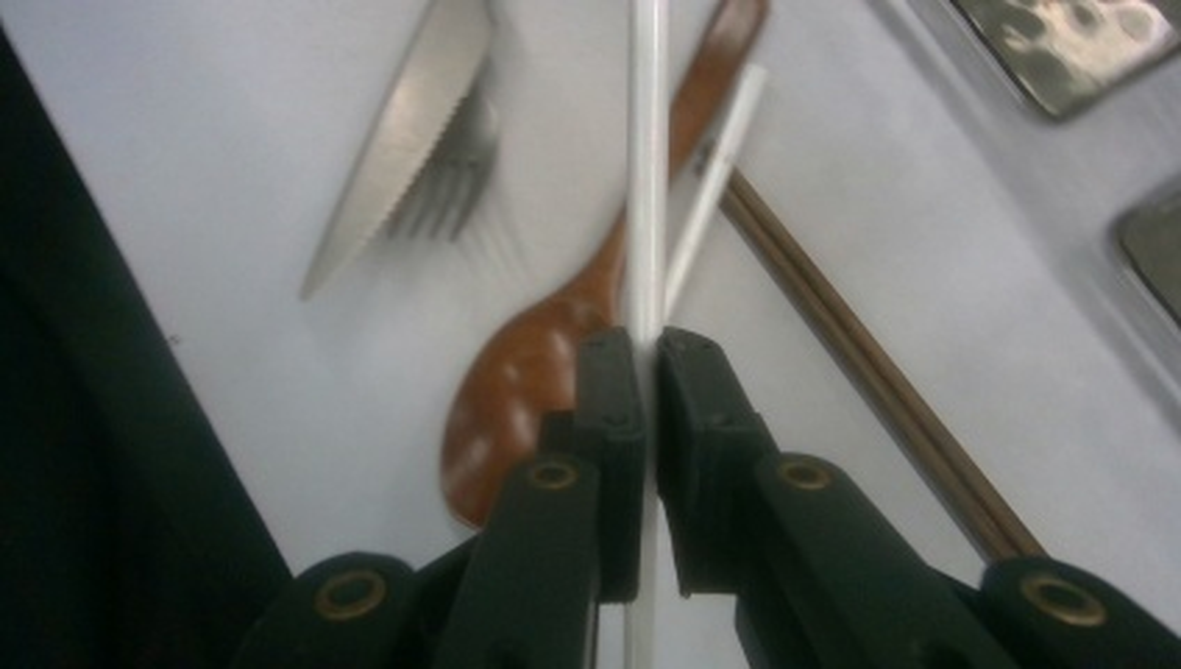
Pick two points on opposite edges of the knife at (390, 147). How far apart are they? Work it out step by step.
Physical size ≈ 1.7 cm
Edge pixels: (368, 137), (423, 162)
Apparent size = √((423 − 368)² + (162 − 137)²) = 60 px
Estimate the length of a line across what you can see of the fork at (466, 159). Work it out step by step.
Physical size ≈ 4.5 cm
Edge pixels: (418, 236), (495, 113)
Apparent size = √((495 − 418)² + (236 − 113)²) = 145 px
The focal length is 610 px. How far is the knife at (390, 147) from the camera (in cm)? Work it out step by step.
Distance from the camera = focal length × physical size ÷ apparent size = 610 × 1.7 ÷ 60 = 17.3 cm
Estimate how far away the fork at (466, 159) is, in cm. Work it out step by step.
Distance from the camera = focal length × physical size ÷ apparent size = 610 × 4.5 ÷ 145 = 18.9 cm
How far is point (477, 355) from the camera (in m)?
0.165
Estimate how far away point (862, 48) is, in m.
0.197
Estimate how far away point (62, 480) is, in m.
0.192
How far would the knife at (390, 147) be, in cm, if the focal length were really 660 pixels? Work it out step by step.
Distance from the camera = focal length × physical size ÷ apparent size = 660 × 1.7 ÷ 60 = 18.7 cm
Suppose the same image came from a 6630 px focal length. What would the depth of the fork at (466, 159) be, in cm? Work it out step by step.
Distance from the camera = focal length × physical size ÷ apparent size = 6630 × 4.5 ÷ 145 = 205.8 cm
